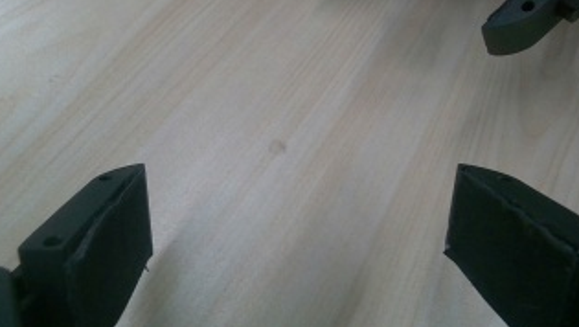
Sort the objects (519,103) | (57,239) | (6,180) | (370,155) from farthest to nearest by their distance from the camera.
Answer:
(519,103), (370,155), (6,180), (57,239)

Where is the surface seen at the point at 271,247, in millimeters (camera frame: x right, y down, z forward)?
(-6, 26, 125)

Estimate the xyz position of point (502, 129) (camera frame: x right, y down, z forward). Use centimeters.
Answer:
(8.4, -1.4, 16.5)

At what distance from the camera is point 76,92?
5.43 inches

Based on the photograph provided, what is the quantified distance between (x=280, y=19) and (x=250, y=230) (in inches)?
3.83

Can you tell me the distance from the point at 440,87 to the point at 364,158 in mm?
52

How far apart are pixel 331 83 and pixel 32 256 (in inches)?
4.96

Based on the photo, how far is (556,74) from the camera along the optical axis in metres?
0.187

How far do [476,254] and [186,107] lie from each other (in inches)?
4.08

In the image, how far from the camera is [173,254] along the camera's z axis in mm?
118

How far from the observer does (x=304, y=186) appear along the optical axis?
13.7 cm

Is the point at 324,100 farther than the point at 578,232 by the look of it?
Yes

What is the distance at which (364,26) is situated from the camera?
0.181m

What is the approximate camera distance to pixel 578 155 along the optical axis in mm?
164

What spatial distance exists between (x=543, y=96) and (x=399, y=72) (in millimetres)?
64

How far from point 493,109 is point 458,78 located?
19mm

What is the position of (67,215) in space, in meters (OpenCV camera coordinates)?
(-0.039, 0.009, 0.067)

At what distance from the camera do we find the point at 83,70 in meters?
0.143

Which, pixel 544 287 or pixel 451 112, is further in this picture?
pixel 451 112

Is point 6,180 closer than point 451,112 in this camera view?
Yes

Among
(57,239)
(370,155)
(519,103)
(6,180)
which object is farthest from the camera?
(519,103)

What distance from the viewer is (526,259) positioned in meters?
0.071

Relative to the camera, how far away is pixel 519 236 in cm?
7.3
